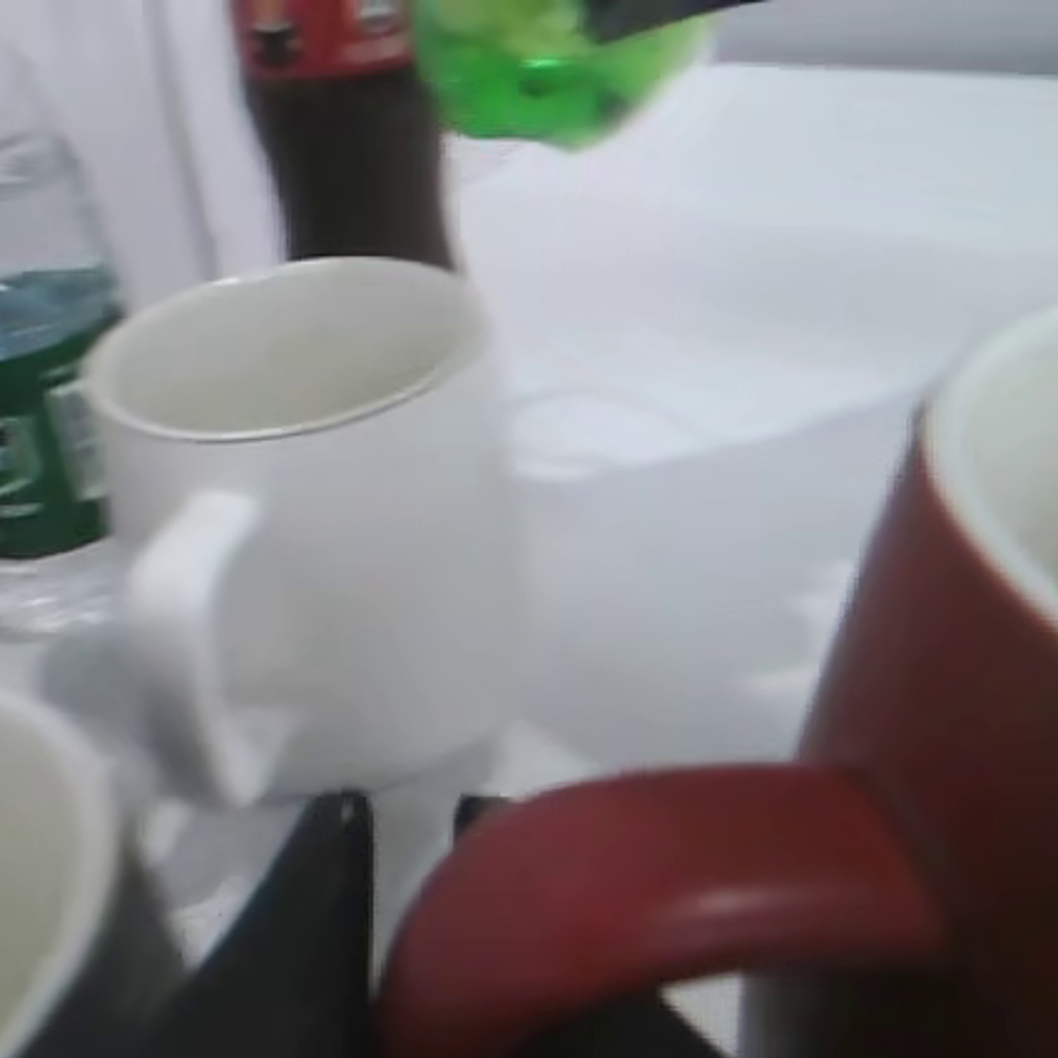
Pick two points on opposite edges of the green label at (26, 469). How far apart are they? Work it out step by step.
True size ~ 4.5 cm
Endpoints: (4, 362), (44, 555)
Size in the image = sqrt((44 - 4)**2 + (555 - 362)**2) = 197 px
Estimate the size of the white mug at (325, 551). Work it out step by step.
True size ~ 11.2 cm
Endpoints: (270, 272), (372, 787)
Size in the image = sqrt((372 - 270)**2 + (787 - 272)**2) = 525 px
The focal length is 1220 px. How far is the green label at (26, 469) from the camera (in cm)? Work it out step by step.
Distance = focal length * true size / size in the image = 1220 * 4.5 / 197 = 27.9 cm
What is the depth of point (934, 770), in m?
0.08
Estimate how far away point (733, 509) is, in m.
0.32
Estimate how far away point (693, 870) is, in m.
0.07
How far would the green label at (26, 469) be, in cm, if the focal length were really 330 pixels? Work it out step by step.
Distance = focal length * true size / size in the image = 330 * 4.5 / 197 = 7.5 cm
